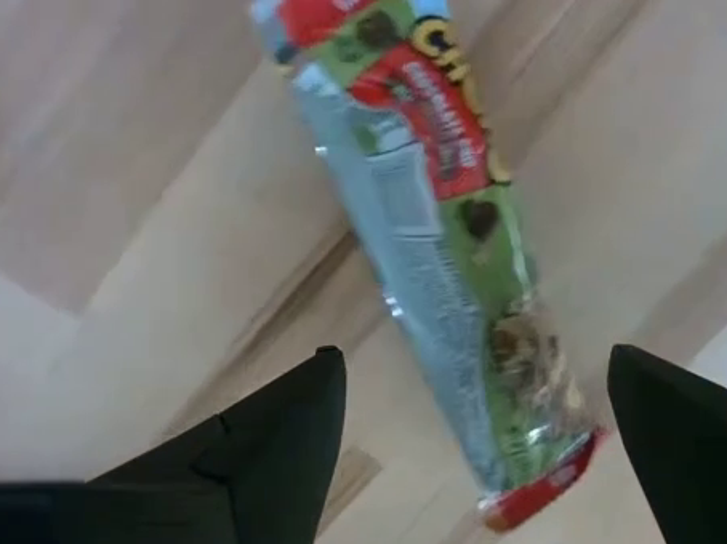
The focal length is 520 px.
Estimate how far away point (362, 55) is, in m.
0.092
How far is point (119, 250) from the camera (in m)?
0.122
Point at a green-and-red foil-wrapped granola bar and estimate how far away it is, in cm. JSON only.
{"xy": [442, 255], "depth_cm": 10.5}
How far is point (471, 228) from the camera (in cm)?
10.3
